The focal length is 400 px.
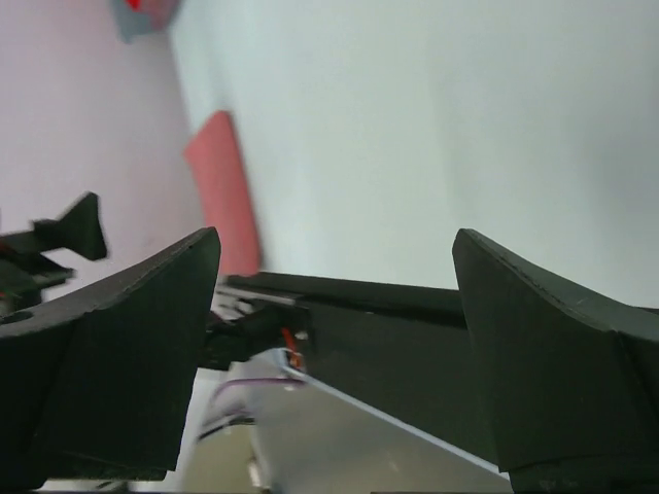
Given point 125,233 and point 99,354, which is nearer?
point 99,354

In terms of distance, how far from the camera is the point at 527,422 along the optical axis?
0.093 meters

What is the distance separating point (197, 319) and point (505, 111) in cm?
23.7

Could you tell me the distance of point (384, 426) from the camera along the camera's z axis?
1.312 ft

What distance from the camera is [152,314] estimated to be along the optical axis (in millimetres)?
99

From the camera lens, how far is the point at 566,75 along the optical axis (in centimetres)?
23.1

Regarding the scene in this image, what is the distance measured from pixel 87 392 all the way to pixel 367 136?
0.327 meters

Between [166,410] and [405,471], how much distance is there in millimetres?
344

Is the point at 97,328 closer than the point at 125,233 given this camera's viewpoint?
Yes

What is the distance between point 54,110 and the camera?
76.8 cm

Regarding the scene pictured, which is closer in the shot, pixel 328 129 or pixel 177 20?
pixel 328 129

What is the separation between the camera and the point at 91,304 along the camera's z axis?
8.4 cm

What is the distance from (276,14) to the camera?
454 mm

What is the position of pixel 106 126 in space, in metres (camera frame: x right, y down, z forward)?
(-0.468, -0.254, 0.819)

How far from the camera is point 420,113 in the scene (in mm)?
317

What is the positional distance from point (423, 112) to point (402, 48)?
0.057 m

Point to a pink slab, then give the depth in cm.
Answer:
(221, 185), 63.6 cm

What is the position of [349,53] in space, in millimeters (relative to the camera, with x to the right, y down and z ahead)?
(14, -182, 370)
